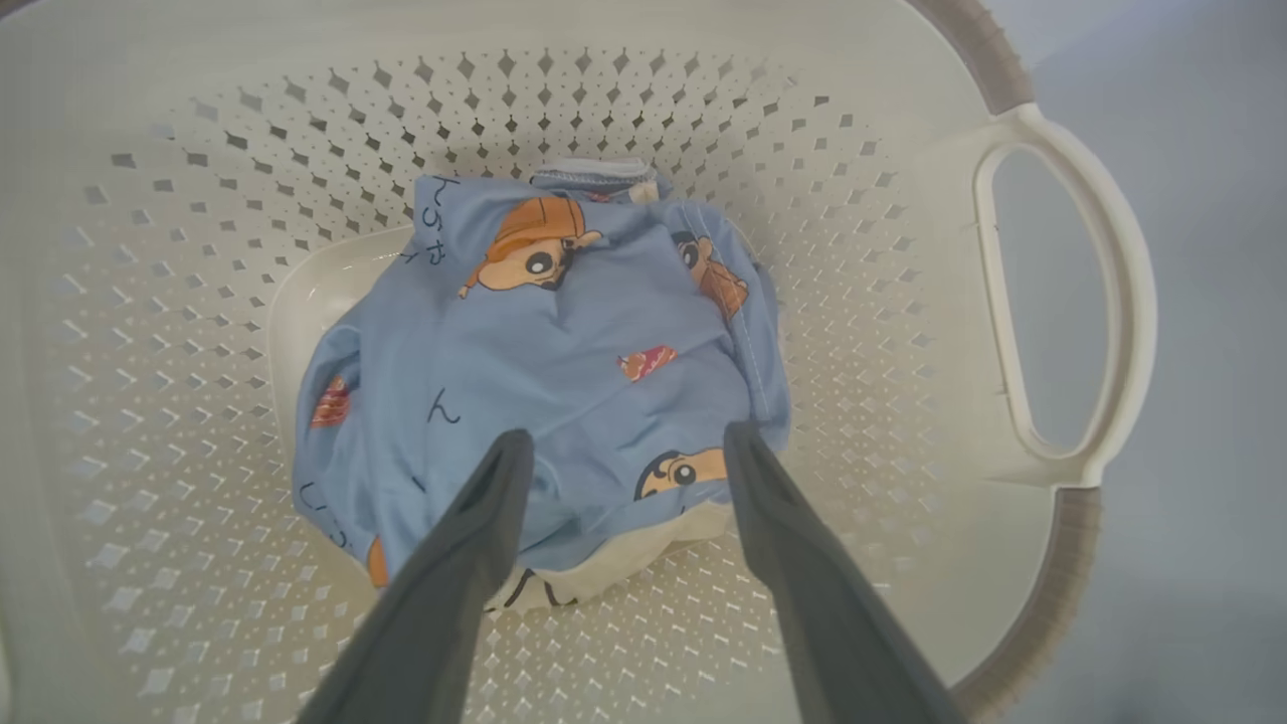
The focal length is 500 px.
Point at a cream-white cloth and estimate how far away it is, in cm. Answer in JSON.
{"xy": [624, 563], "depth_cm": 19.4}
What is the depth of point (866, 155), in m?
0.17
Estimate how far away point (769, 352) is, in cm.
17.8
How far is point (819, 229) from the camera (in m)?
0.20
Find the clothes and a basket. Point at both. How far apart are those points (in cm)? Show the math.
Clothes: pixel (564, 373), depth ≈ 14.4 cm
Basket: pixel (202, 303), depth ≈ 15.8 cm
Difference across the image ≈ 12.3 cm
Depth difference = 15.8 - 14.4 = 1.4 cm
Total distance = sqrt(difference across the image^2 + depth difference^2) = sqrt(12.3^2 + 1.4^2) = 12.4 cm
